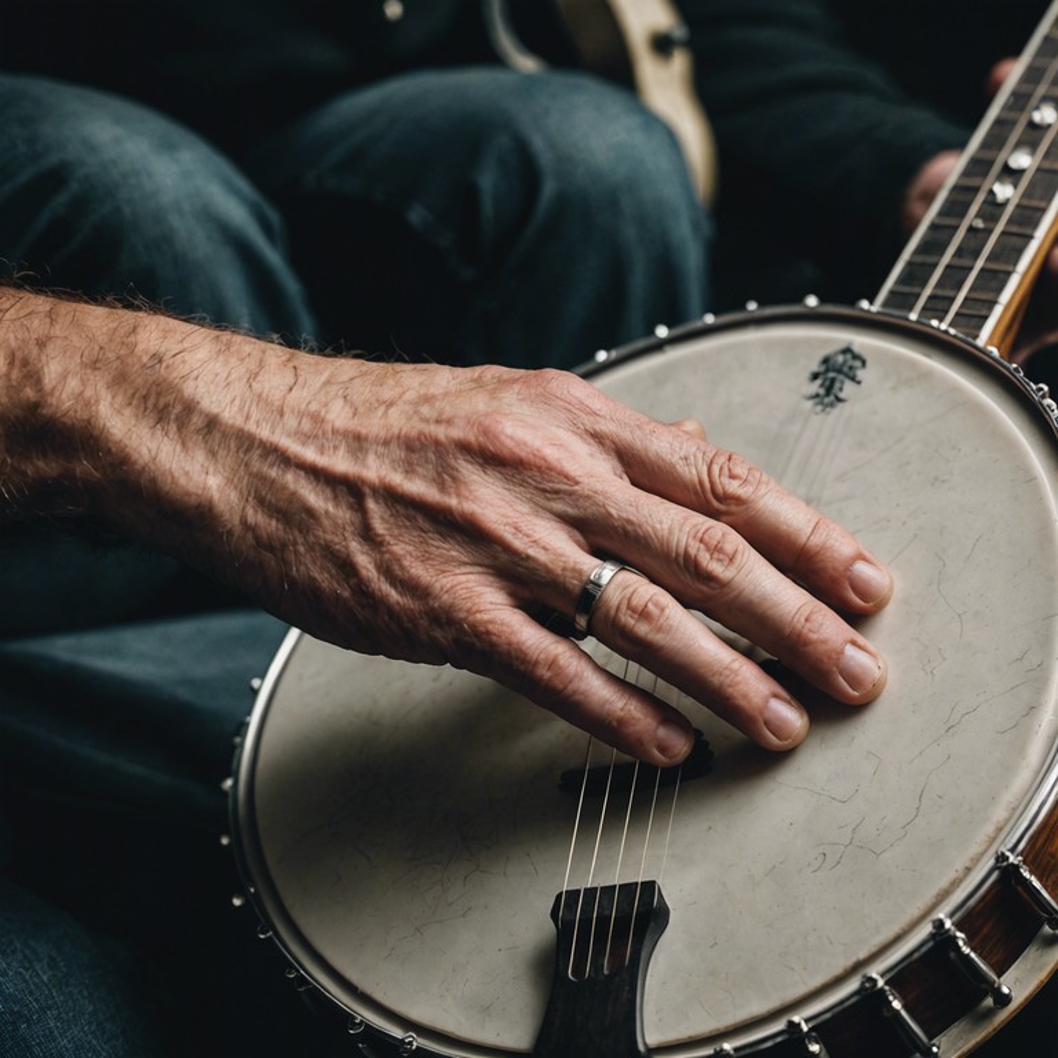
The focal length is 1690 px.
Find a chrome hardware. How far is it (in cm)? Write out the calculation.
Location: (971, 962)
Opposite edges: (936, 918), (1007, 1006)
Apparent size = √((1007 - 936)² + (1006 - 918)²) = 113 px
Physical size ≈ 3.3 cm
Depth = focal length · physical size / apparent size = 1690 · 3.3 / 113 = 49.4 cm
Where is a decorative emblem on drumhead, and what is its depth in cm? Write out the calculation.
Location: (835, 378)
Opposite edges: (814, 407), (854, 350)
Apparent size = √((854 - 814)² + (407 - 350)²) = 70 px
Physical size ≈ 2.5 cm
Depth = focal length · physical size / apparent size = 1690 · 2.5 / 70 = 60.4 cm
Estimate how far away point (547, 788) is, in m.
0.561
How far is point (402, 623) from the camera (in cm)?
55.8
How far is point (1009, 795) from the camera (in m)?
0.493
